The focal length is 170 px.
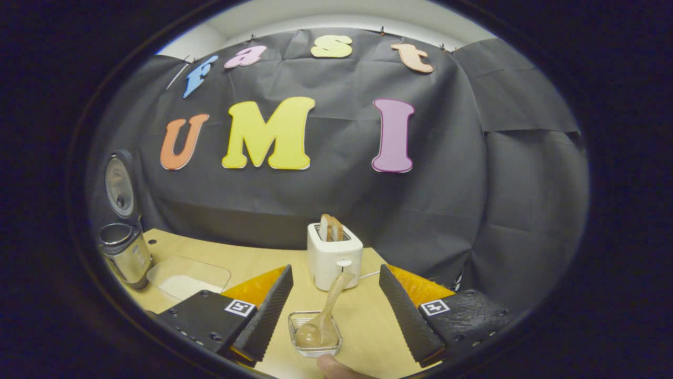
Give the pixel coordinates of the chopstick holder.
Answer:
(315,341)

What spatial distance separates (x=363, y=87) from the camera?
0.506 meters

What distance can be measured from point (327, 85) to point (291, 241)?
2.264 ft

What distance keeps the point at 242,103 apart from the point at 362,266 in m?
0.829

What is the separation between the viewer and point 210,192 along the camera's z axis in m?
0.556

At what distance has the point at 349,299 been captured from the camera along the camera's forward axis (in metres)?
0.370

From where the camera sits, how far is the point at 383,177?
22.16 inches

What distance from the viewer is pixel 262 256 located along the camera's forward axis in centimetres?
56.9

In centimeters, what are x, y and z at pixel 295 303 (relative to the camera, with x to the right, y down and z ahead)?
(-8.8, 26.6, 34.2)

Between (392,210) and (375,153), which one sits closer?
(375,153)

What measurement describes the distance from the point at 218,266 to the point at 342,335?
1.461 ft

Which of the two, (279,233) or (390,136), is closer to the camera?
(390,136)

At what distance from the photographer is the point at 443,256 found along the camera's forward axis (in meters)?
0.560

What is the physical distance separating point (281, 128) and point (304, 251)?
520 millimetres

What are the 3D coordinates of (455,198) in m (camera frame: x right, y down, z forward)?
(0.485, -0.033, 0.562)

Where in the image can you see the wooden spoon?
(324, 315)

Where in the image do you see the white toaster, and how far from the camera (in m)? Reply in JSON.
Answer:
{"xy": [335, 259], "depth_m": 0.372}

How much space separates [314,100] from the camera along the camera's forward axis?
515 mm

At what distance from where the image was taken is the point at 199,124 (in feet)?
1.703
